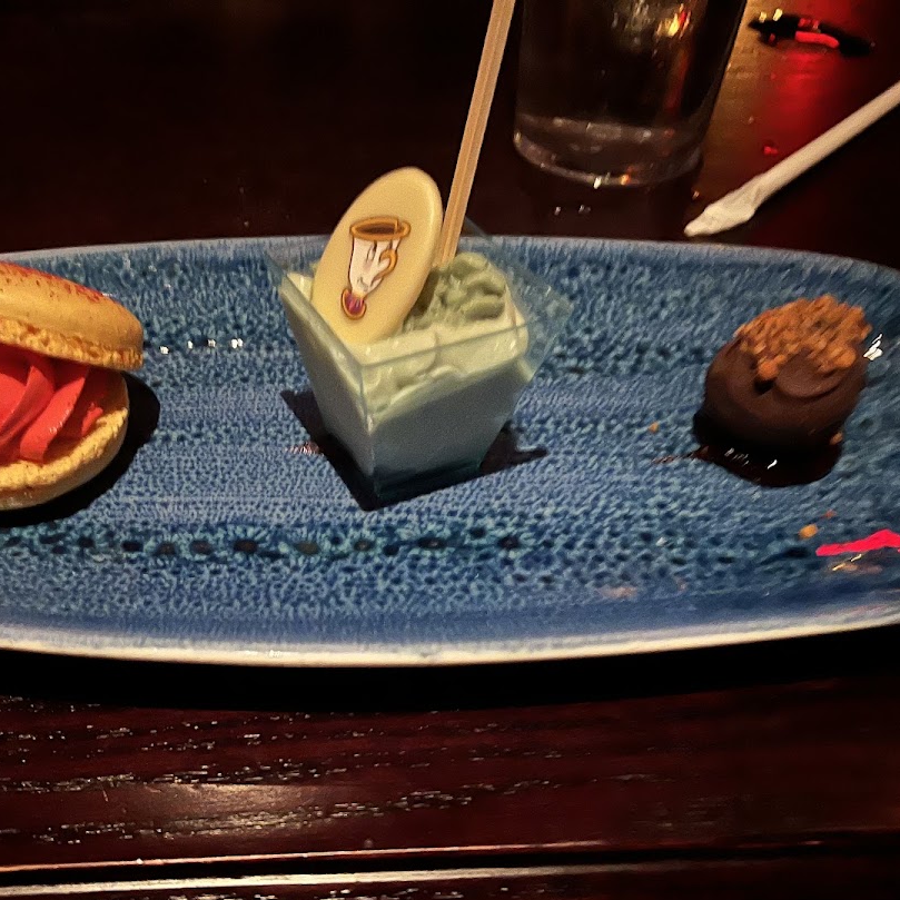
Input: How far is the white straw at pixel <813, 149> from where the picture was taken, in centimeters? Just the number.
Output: 36.2
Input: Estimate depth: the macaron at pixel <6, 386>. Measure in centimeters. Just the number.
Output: 24.5
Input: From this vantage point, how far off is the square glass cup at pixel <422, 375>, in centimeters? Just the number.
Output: 23.3
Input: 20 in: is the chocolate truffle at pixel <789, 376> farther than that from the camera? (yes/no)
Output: No.
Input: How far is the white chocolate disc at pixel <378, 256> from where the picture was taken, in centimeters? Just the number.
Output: 24.0
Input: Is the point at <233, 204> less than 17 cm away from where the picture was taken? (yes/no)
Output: No.
